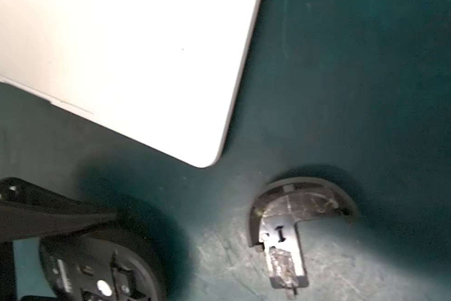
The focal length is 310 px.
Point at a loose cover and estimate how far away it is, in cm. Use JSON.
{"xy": [285, 220], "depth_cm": 15.4}
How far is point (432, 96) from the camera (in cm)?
12.4
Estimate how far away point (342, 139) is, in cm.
14.0
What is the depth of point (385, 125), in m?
0.132
